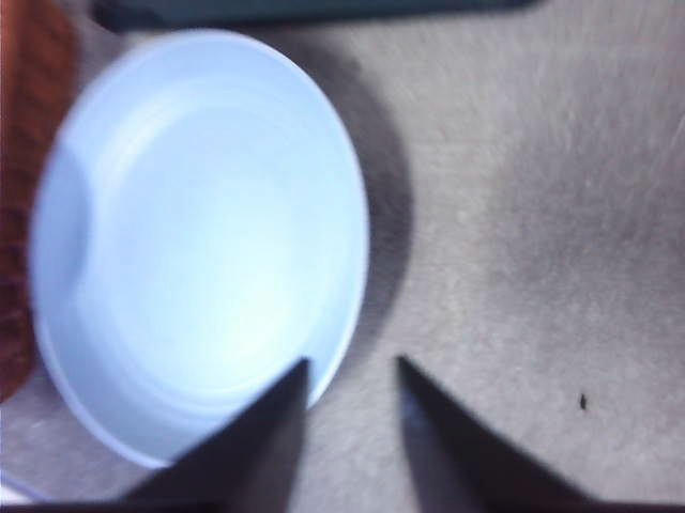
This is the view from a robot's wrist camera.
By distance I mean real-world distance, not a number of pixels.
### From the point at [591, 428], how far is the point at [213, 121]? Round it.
22 centimeters

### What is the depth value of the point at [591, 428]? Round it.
17 centimeters

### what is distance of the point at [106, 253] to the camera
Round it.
27 centimeters

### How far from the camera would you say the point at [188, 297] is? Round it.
25 centimeters

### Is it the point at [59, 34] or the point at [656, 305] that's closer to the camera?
the point at [656, 305]

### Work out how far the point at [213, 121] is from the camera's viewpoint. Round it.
25 centimeters

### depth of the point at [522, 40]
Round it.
19 centimeters

